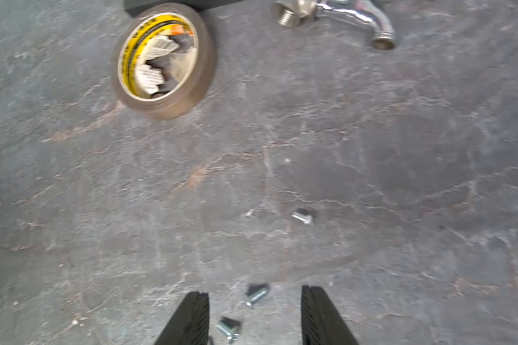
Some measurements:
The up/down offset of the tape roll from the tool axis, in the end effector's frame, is 4.1 cm up.
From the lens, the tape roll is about 27.3 cm away.
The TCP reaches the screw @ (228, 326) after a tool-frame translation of 2.0 cm to the left, 10.9 cm down and 6.7 cm forward.
